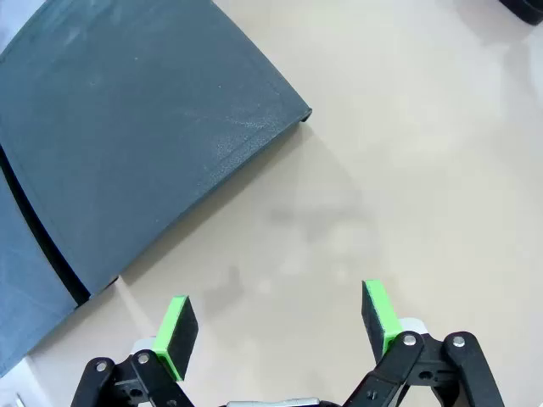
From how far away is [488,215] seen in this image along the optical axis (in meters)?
0.218

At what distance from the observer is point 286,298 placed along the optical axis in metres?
0.240

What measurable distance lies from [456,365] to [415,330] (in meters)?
0.023

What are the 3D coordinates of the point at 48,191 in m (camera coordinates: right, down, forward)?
(-0.177, -0.014, 0.197)

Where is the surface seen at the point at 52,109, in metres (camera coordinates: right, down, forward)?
(-0.176, -0.079, 0.191)

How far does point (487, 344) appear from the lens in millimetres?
206

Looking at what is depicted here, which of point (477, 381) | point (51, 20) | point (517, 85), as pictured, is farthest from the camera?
point (517, 85)

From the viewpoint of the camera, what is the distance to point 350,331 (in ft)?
0.751

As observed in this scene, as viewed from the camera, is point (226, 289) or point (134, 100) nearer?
point (134, 100)

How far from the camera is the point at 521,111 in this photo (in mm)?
219

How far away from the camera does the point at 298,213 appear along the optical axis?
0.245m

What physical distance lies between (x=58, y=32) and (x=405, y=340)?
12.32 inches

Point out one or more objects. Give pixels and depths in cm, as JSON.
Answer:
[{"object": "stand", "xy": [126, 127], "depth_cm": 19.2}]

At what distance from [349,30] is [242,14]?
11.0cm

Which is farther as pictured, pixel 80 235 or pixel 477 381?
pixel 80 235

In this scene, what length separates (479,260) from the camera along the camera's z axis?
216 millimetres

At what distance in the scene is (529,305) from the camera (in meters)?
0.202

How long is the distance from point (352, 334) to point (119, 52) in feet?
0.926
